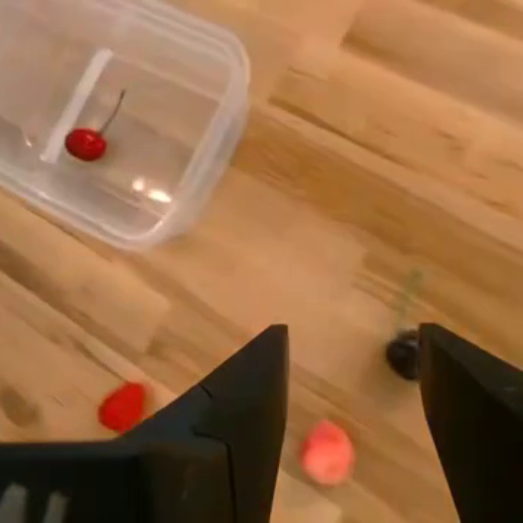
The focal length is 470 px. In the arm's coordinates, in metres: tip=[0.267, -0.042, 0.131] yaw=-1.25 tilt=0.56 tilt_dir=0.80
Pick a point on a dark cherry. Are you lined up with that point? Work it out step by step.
Dark cherry: pixel (404, 353)
Where the gripper would land: (410, 332)
Error right in the image ~ -0.003 m
Error up in the image ~ -0.011 m
Image right, in the arm's axes = (cos(yaw), sin(yaw)) = (cos(-1.25), sin(-1.25)) = (0.315, -0.949)
Image up, in the arm's axes = (-sin(yaw), cos(yaw)) = (0.949, 0.315)
Move = error right * image right + error up * image up = -0.003 * (0.315, -0.949) + (-0.011) * (0.949, 0.315) = (-0.011, -0.001) m
New position = tip + move = (0.267, -0.042) + (-0.011, -0.001) = (0.256, -0.043) m
Length of the move = sqrt((-0.011)**2 + (-0.001)**2) = 0.011 m
Lined up (within 0.02 m)? 0.011 < 0.02, so yes
